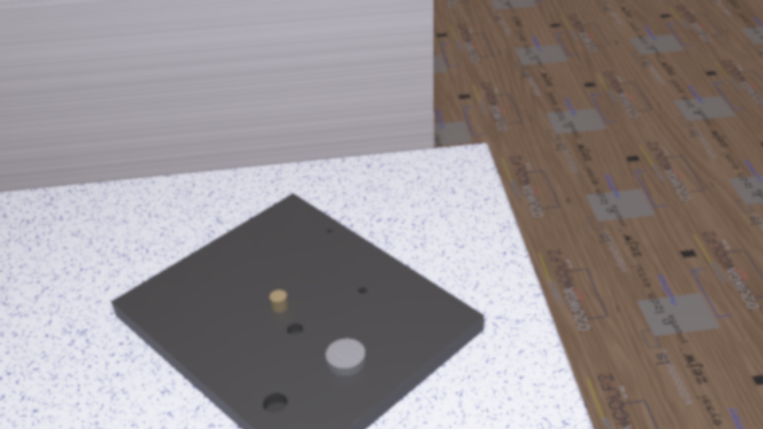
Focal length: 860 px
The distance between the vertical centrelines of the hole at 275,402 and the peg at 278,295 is 7.7 centimeters.
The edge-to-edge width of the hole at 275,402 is 1.4 centimeters.
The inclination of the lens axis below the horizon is 39°.
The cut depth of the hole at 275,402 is 0.9 centimeters.
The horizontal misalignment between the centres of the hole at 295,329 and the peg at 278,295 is 2.3 centimeters.
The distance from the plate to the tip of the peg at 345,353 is 0.7 centimeters.
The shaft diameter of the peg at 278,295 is 1.0 centimeters.
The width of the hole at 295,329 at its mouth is 1.0 centimeters.
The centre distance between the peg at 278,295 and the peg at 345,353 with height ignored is 6.4 centimeters.
